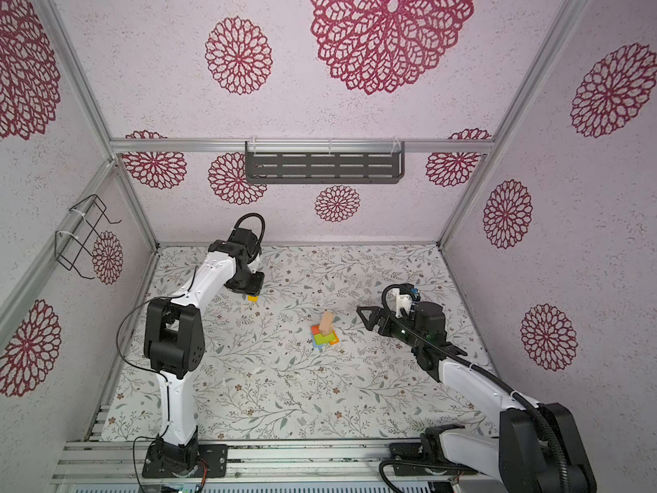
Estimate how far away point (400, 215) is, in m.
1.19
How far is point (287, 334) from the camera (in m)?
0.99
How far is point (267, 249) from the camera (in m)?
1.24
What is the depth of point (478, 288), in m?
1.09
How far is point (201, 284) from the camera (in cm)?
59.6
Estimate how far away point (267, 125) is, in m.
0.92
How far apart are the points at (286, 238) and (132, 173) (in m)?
0.61
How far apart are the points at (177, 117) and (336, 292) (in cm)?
75.0
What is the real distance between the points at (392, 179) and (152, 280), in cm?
90.8
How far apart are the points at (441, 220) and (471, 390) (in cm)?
82.3
